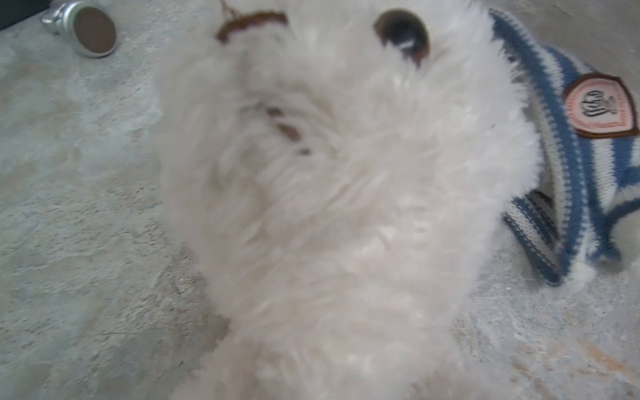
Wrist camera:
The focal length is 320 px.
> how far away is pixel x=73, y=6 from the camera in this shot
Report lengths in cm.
Around 21.2 cm.
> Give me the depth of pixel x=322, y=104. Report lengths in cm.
About 6.3 cm.
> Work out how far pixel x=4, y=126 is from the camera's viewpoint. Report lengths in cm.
20.4 cm from the camera.
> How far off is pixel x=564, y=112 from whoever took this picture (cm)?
It's 16.2 cm away.
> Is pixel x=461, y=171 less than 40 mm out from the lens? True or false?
False.
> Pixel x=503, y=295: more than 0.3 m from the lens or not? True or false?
False.
